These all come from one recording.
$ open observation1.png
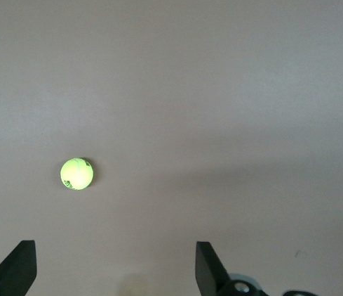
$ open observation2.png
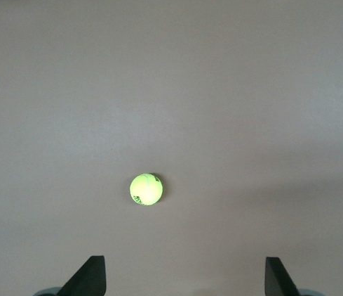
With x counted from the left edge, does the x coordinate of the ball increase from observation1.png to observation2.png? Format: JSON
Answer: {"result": "yes"}
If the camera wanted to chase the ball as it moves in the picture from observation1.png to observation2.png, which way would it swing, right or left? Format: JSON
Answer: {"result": "right"}
